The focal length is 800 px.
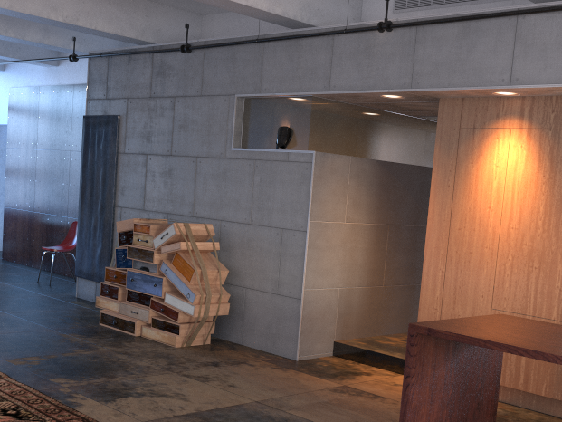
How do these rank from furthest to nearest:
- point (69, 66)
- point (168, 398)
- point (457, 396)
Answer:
point (69, 66) > point (168, 398) > point (457, 396)

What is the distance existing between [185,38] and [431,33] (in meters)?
4.67

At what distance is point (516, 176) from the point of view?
701 cm

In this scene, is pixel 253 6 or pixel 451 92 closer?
pixel 451 92

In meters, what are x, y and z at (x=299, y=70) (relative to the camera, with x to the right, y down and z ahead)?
(0.19, -1.42, 8.31)

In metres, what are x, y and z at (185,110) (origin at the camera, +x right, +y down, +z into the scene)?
(-1.12, -1.18, 9.63)

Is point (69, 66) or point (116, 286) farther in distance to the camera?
point (69, 66)

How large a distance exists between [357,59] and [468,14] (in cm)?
123

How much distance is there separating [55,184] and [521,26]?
9.35 m

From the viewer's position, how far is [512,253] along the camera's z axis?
699 cm

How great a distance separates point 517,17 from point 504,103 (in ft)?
2.77

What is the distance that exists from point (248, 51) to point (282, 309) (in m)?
2.82

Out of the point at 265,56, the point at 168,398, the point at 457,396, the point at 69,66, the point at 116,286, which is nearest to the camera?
the point at 457,396

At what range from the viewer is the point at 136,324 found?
347 inches

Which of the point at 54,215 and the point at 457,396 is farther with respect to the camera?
the point at 54,215

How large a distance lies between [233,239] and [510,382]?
346 centimetres

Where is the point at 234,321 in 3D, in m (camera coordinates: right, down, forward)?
(-0.51, 1.23, 8.88)

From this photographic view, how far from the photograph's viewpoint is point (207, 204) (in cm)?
928

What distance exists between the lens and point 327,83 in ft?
26.3

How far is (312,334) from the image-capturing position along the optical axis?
8.29 metres

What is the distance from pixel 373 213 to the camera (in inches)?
347

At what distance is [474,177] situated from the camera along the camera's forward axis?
731cm

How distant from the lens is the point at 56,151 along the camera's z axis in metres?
13.8
